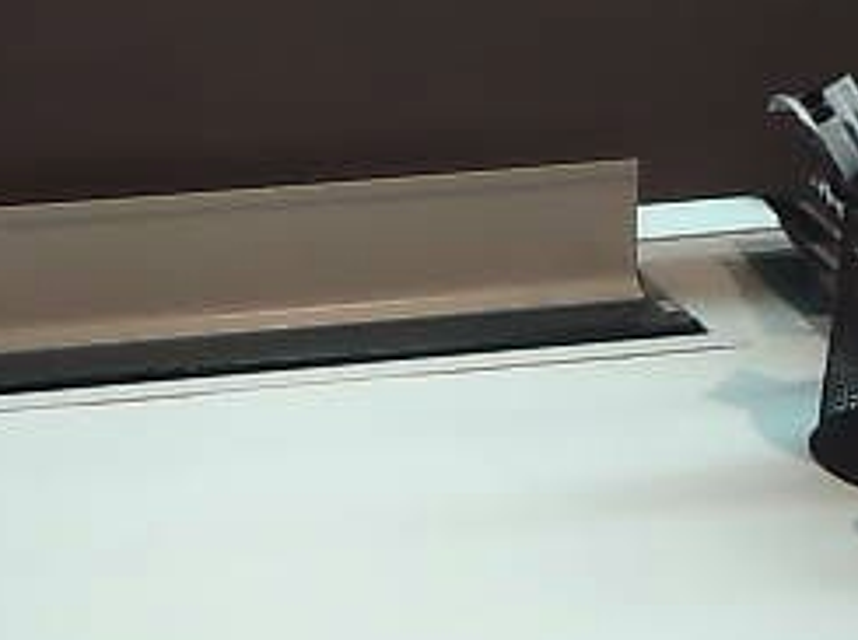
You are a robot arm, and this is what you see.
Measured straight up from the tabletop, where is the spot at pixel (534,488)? about 0.0 in
